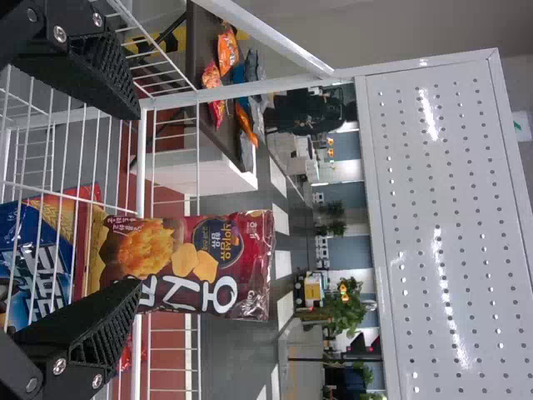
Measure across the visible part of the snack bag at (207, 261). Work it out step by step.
True span ~ 21.9 cm
Edges: (97, 254), (270, 265)
Apparent span = sqrt((270 - 97)**2 + (265 - 254)**2) = 173 px
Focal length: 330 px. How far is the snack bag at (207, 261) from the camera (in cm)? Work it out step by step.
Depth = focal length * true span / apparent span = 330 * 21.9 / 173 = 41.8 cm
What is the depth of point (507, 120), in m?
0.416
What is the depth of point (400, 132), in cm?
43.7
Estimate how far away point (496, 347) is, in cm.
37.5
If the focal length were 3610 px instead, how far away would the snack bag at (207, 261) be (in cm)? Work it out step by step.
Depth = focal length * true span / apparent span = 3610 * 21.9 / 173 = 457.0 cm
